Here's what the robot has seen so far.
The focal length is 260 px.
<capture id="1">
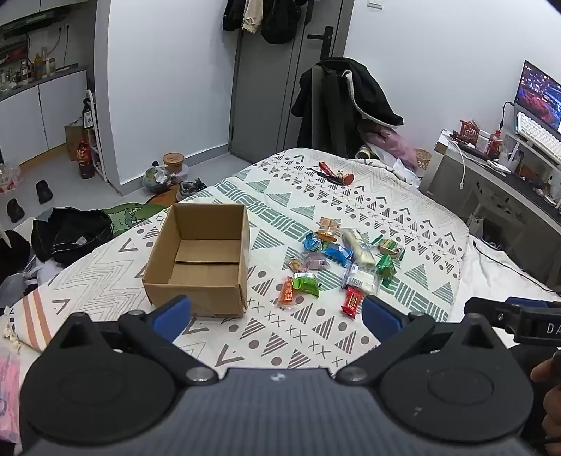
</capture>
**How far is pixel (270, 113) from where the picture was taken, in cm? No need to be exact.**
160 cm

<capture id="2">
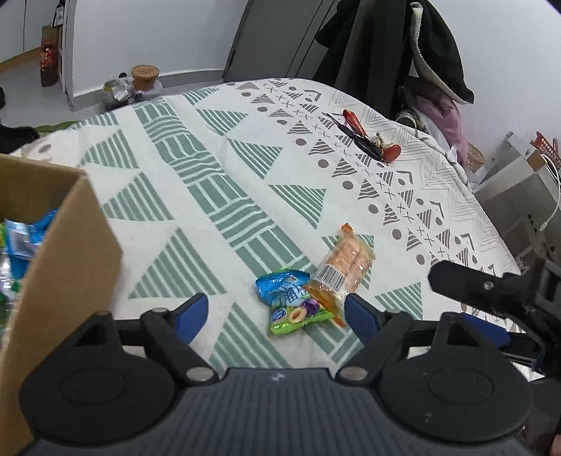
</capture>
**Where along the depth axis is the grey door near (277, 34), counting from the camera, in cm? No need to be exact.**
106 cm

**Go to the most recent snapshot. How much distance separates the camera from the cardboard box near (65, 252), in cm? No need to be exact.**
9 cm

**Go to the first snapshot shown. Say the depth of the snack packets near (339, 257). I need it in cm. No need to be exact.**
54 cm

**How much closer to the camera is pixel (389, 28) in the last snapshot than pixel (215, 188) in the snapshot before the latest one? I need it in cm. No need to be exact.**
29 cm

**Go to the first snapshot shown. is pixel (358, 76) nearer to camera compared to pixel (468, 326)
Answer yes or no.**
no

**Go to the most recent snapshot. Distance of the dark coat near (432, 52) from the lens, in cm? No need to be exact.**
48 cm

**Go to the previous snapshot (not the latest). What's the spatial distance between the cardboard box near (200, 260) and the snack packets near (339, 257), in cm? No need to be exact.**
29 cm

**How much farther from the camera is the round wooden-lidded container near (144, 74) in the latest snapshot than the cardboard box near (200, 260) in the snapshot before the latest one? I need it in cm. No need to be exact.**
39 cm

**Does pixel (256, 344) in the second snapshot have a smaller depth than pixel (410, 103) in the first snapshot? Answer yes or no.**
yes

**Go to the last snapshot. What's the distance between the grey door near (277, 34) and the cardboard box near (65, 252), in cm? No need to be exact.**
138 cm

